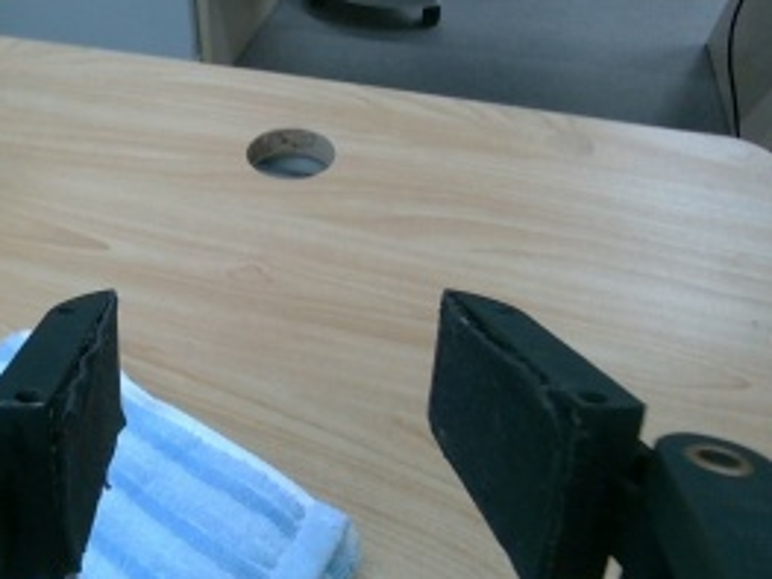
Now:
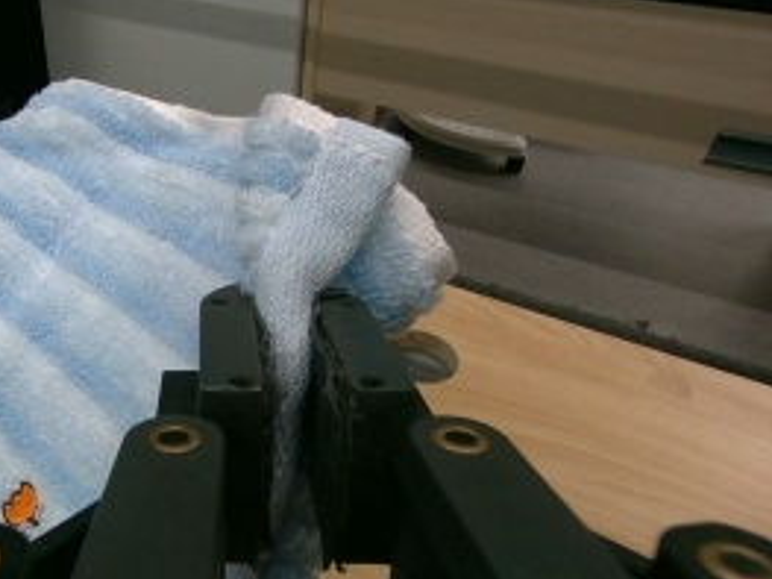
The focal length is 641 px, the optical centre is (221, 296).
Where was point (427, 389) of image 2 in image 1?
[295, 184]
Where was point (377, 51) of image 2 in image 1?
out of view
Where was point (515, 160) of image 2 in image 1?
[430, 10]
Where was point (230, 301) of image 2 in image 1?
moved
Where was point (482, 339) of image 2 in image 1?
[362, 127]
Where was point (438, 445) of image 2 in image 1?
on the gripper
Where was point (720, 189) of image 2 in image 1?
[637, 15]
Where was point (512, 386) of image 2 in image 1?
[395, 169]
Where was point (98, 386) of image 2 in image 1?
out of view
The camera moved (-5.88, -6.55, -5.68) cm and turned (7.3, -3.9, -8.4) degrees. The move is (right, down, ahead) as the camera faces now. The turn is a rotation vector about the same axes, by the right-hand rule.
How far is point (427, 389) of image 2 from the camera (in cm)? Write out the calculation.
In image 1: (295, 184)
Lens distortion: small
Without the rotation = (295, 184) rotated by (-7.3, 3.9, 8.4) degrees = (348, 281)
Shift in y = 281 - 389 = -108 px
Pixels from centre = 281 - 296 = -15 px
Depth = (focal length * move down - pixels from centre * move ahead) / shift = (641 * (-6.55) - (-15) * (-5.68)) / (-108) = (-4198.55 - 85.2) / (-108) = -4283.75 / (-108) = 39.7 cm
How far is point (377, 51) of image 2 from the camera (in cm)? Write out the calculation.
In image 1: out of view, so can't triangulate
Depth by eye ≈ 134.5 cm
